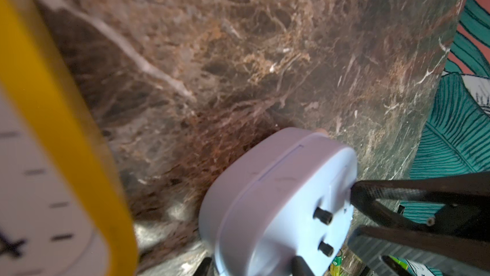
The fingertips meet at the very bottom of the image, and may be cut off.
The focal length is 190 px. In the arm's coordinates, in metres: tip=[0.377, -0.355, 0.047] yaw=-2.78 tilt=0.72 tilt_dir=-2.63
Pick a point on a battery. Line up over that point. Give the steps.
Battery: at (337, 266)
Where the gripper would land: (251, 266)
Offset right in the image ≈ 0.181 m
Offset up in the image ≈ -0.155 m
Image right, in the arm's axes = (cos(yaw), sin(yaw)) = (cos(-2.78), sin(-2.78)) = (-0.935, -0.354)
Image up, in the arm's axes = (-sin(yaw), cos(yaw)) = (0.354, -0.935)
Move = offset right × image right + offset up × image up = 0.181 × (-0.935, -0.354) + (-0.155) × (0.354, -0.935) = (-0.224, 0.081) m
Target = tip + move = (0.377, -0.355) + (-0.224, 0.081) = (0.153, -0.274) m
Distance to move = √((-0.224)² + 0.081²) = 0.238 m
Lined up already (within 0.02 m)? 0.238 ≥ 0.02, so no
